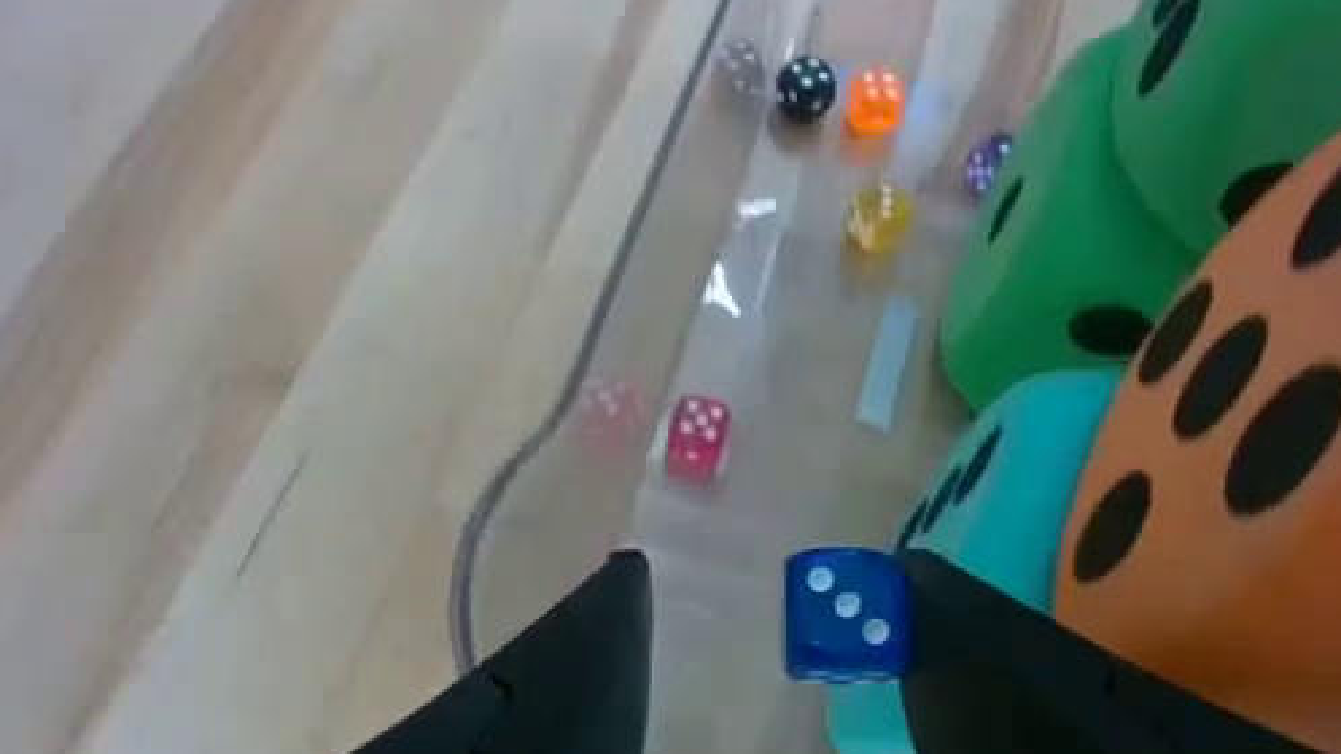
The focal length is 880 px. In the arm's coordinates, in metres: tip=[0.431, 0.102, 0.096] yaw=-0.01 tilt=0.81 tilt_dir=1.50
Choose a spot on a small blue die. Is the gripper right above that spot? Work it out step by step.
Small blue die: pixel (844, 615)
Where the gripper would land: (787, 608)
Offset right in the picture ≈ 0.003 m
Offset up in the picture ≈ -0.004 m
Picture right, in the arm's axes = (cos(yaw), sin(yaw)) = (cos(-0.01), sin(-0.01)) = (1.000, -0.010)
Picture up, in the arm's axes = (-sin(yaw), cos(yaw)) = (0.010, 1.000)
Move = offset right * picture right + offset up * picture up = 0.003 * (1.000, -0.010) + (-0.004) * (0.010, 1.000) = (0.003, -0.004) m
New position = tip + move = (0.431, 0.102) + (0.003, -0.004) = (0.434, 0.098) m
Distance to move = sqrt(0.003^2 + (-0.004)^2) = 0.005 m
Lined up (within 0.02 m)? 0.005 < 0.02, so yes
